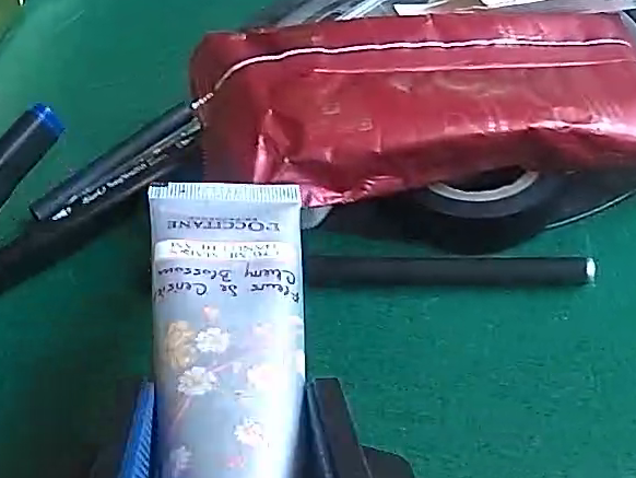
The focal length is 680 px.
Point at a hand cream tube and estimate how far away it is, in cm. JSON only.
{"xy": [227, 356], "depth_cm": 11.9}
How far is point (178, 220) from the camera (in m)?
0.141
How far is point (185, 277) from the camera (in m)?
0.133
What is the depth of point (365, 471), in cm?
9.2
